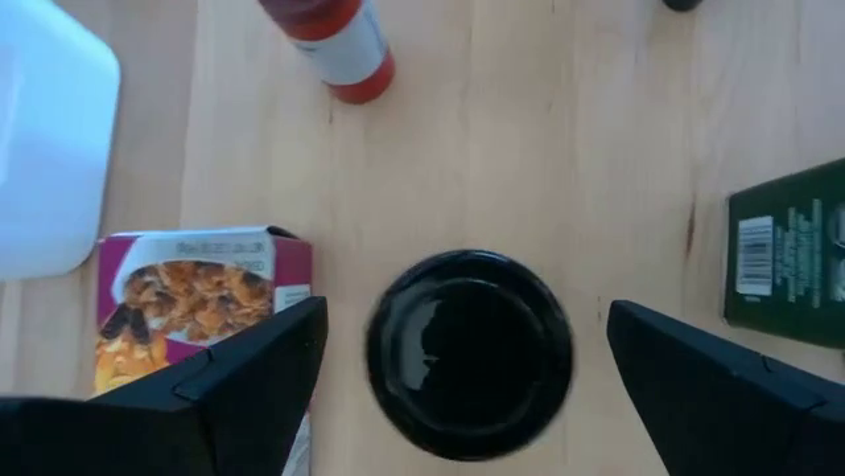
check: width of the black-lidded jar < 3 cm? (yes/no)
no
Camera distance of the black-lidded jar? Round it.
I'd estimate 9 cm.
